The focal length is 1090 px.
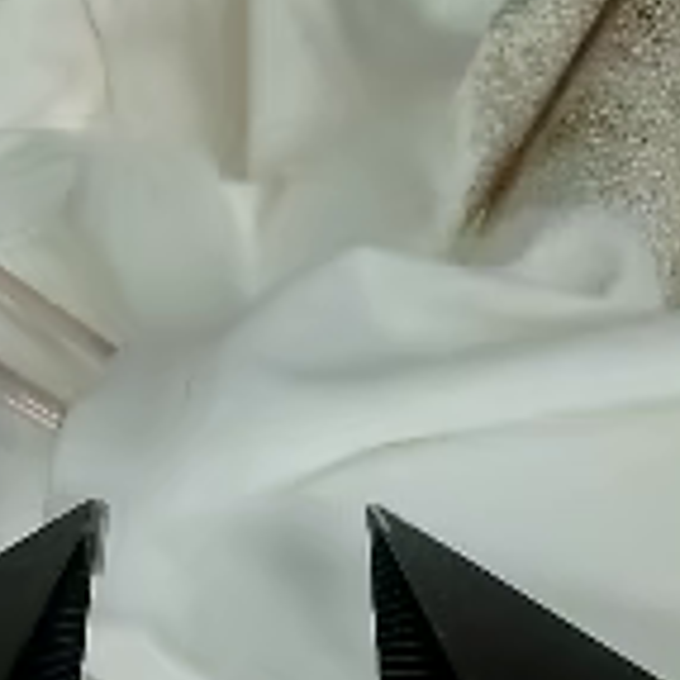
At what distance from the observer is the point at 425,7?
0.380 metres

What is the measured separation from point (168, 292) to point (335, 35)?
0.108m

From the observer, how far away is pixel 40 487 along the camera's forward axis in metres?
0.439

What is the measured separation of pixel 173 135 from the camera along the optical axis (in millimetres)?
401

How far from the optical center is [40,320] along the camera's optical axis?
419 mm

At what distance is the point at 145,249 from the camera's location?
0.403 metres

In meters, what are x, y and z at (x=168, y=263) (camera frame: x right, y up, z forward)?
(-0.063, 0.028, 0.401)

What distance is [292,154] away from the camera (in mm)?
394

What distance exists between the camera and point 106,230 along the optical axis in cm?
40.5

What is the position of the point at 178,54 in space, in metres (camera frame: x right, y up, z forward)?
(-0.058, 0.103, 0.395)

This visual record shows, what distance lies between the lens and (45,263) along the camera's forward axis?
0.413 m

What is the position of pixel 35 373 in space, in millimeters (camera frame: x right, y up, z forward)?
(-121, -13, 427)

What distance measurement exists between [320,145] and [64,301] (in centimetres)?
11.5

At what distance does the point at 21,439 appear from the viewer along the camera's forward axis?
0.434 meters

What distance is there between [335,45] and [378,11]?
0.059 ft

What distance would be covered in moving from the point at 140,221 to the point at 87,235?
2.2 cm

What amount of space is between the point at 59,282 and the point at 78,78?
7.6cm
